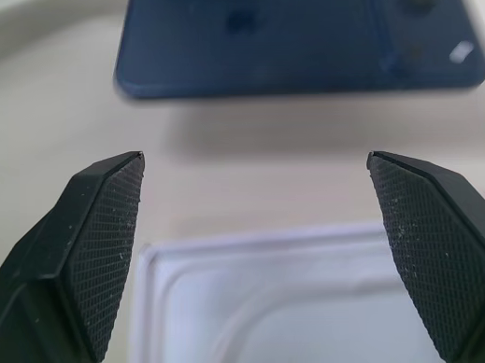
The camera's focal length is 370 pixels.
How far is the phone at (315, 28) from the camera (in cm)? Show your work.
Actual size ≈ 16.2 cm
Opposite edges: (123, 36), (471, 23)
Size in the image = √((471 − 123)² + (36 − 23)²) = 348 px
Distance from the camera = focal length × actual size ÷ size in the image = 370 × 16.2 ÷ 348 = 17.2 cm
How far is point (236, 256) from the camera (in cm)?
16.2
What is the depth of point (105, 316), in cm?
6.9
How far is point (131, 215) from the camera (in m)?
0.09
